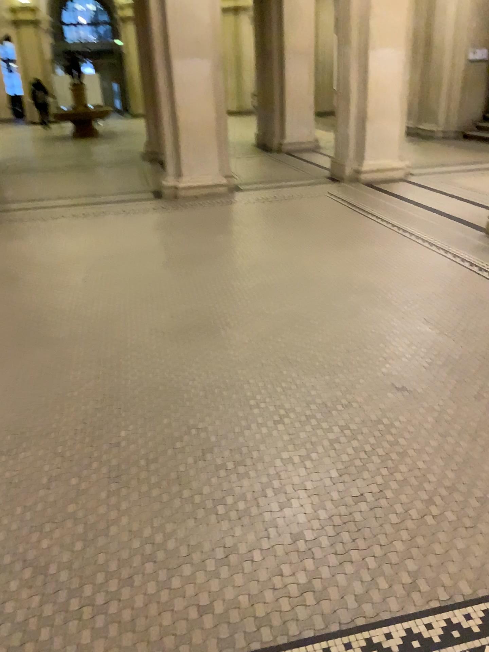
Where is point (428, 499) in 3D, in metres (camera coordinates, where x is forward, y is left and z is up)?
(2.01, -0.68, -0.67)

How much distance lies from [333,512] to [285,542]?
23cm

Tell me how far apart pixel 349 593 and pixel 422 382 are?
4.45 feet

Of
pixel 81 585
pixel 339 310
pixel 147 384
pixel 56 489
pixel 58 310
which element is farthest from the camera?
pixel 58 310

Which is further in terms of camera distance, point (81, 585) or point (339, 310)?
point (339, 310)

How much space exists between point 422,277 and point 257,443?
238 centimetres

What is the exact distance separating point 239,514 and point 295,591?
0.37m

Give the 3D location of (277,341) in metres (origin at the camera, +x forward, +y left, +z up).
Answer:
(3.25, -0.21, -0.13)

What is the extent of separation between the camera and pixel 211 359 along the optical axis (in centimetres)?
308

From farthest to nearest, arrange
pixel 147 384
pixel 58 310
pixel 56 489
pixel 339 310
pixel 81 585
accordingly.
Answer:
1. pixel 58 310
2. pixel 339 310
3. pixel 147 384
4. pixel 56 489
5. pixel 81 585

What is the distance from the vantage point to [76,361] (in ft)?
10.3

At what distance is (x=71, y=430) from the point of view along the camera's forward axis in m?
2.52

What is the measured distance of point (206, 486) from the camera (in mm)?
2123

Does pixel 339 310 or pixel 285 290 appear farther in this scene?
pixel 285 290

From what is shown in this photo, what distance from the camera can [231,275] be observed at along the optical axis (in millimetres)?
4391

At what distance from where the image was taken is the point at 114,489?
7.00ft

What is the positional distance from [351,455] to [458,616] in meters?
0.77

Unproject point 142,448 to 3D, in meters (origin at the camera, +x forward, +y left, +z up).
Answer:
(2.37, 0.44, -0.56)

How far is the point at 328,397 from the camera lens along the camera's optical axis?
8.77ft

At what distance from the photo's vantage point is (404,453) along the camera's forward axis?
2258mm

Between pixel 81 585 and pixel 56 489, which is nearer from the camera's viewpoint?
pixel 81 585

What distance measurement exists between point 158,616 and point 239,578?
0.90 ft

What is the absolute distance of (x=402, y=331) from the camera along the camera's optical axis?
3309 millimetres
